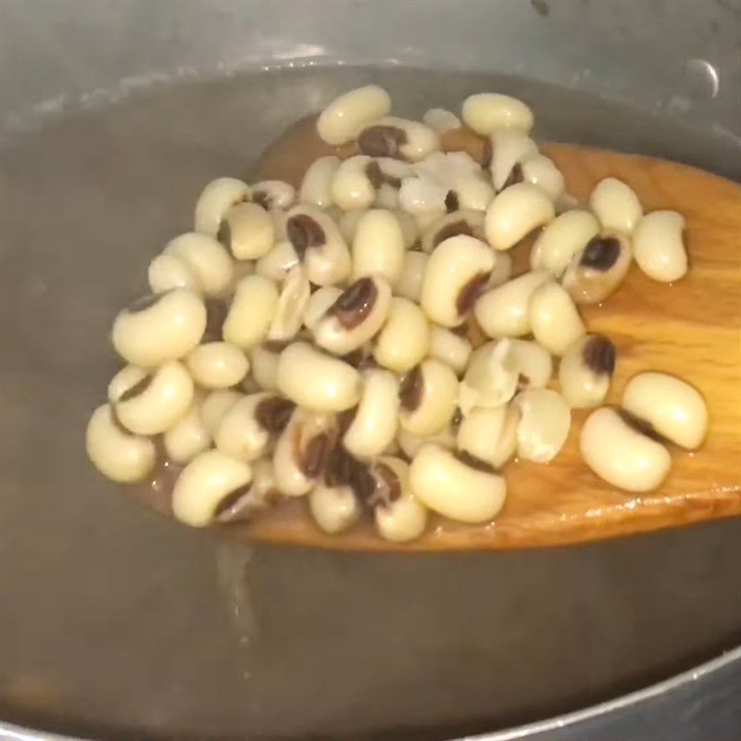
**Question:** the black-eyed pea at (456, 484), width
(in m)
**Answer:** Around 0.007 metres across.

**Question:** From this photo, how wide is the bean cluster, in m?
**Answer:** Approximately 0.073 metres.

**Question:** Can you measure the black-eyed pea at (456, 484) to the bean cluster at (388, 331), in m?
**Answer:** Estimated: 0.021 metres.

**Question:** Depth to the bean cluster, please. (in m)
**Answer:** Close to 0.204 metres.

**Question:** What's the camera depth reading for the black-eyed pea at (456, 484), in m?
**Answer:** It's roughly 0.196 metres from the lens.

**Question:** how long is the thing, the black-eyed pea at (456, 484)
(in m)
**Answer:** 0.011 metres.

